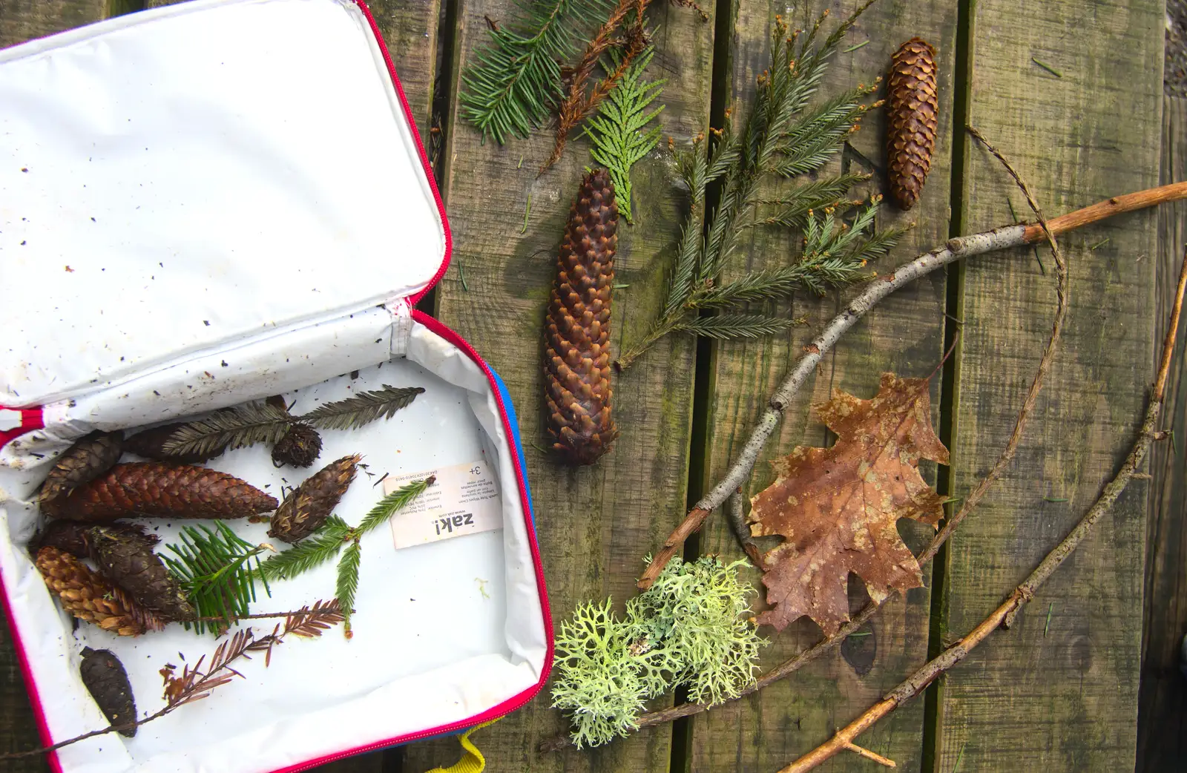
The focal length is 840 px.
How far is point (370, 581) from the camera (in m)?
0.39
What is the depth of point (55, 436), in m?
0.34
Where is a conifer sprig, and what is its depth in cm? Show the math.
Position in the image: (279, 422)
Edges: (165, 443), (421, 391)
Size in the image = √((421 − 165)² + (443 − 391)²) = 261 px
True size ≈ 11.6 cm
Depth = focal length × true size ÷ size in the image = 840 × 11.6 ÷ 261 = 37.3 cm
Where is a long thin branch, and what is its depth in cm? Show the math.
Position in the image: (939, 535)
Edges: (555, 749), (1067, 274)
Size in the image = √((1067 − 555)² + (749 − 274)²) = 698 px
True size ≈ 35.5 cm
Depth = focal length × true size ÷ size in the image = 840 × 35.5 ÷ 698 = 42.7 cm
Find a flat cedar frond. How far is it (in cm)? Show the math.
Position in the image: (742, 203)
Edges: (710, 335), (866, 0)
Size in the image = √((866 − 710)² + (335 − 0)²) = 370 px
True size ≈ 18.1 cm
Depth = focal length × true size ÷ size in the image = 840 × 18.1 ÷ 370 = 41.1 cm
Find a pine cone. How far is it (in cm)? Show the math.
Position in the image: (582, 328)
Edges: (573, 464), (593, 171)
Size in the image = √((593 − 573)² + (464 − 171)²) = 294 px
True size ≈ 13.4 cm
Depth = focal length × true size ÷ size in the image = 840 × 13.4 ÷ 294 = 38.3 cm
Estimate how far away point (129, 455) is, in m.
0.37
